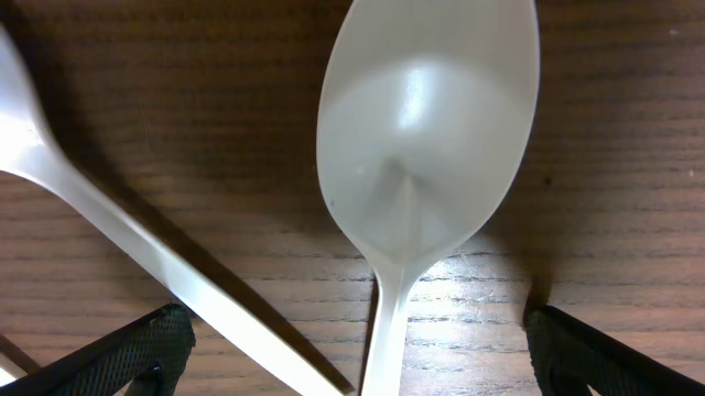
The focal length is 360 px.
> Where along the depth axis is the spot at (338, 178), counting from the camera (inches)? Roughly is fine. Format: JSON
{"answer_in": 3}
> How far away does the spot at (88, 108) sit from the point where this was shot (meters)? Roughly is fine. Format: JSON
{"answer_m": 0.07}
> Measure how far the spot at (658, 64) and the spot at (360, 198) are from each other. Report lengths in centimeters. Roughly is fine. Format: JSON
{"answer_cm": 6}
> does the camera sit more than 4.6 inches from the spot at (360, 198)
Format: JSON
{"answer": false}
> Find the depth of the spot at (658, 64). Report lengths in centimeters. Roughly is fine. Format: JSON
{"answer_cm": 7}
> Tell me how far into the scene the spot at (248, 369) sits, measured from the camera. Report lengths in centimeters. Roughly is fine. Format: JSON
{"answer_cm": 11}
